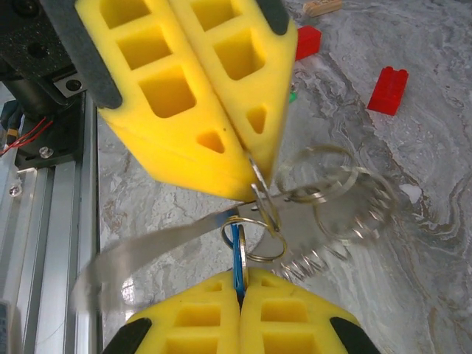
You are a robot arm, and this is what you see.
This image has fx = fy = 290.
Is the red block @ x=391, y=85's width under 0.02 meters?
No
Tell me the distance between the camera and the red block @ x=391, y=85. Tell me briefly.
The red block @ x=391, y=85 sits about 0.337 meters away.
